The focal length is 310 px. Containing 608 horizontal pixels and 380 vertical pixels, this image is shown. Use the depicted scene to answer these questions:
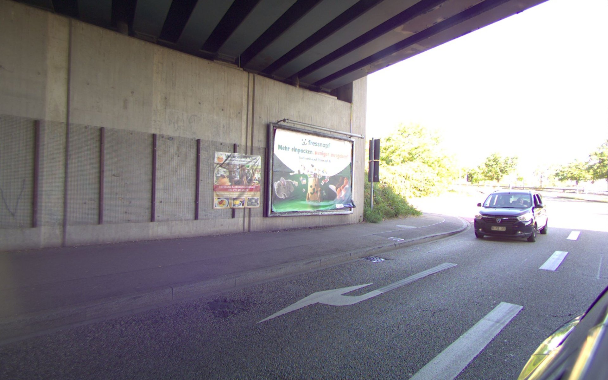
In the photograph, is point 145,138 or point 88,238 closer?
point 88,238

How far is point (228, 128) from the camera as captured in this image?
862 cm

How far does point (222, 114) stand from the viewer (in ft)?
27.9

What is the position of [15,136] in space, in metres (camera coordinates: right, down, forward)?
(-5.29, -0.89, 5.84)

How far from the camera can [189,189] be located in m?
7.98

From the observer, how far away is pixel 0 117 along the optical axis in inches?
224

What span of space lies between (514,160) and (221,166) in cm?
5455

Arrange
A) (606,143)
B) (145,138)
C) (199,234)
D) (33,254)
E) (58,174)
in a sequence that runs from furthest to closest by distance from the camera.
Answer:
1. (606,143)
2. (199,234)
3. (145,138)
4. (58,174)
5. (33,254)

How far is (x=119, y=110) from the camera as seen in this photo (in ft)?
22.7

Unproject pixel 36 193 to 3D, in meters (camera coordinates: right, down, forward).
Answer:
(-5.04, 0.13, 6.01)

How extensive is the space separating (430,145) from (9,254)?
5732 centimetres

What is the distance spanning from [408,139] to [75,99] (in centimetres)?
5832

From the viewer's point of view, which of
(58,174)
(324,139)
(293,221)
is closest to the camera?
(58,174)

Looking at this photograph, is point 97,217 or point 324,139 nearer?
point 97,217

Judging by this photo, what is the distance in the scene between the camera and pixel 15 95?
5.83 m

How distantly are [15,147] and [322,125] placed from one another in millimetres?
7715

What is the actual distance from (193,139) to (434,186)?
4785 centimetres

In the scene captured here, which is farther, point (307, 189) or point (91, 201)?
point (307, 189)

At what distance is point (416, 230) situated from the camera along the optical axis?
10548mm

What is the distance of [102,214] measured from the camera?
6711mm

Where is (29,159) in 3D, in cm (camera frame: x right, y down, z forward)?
(-514, -49, 597)

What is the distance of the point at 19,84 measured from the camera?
5.87m

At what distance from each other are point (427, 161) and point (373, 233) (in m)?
50.6
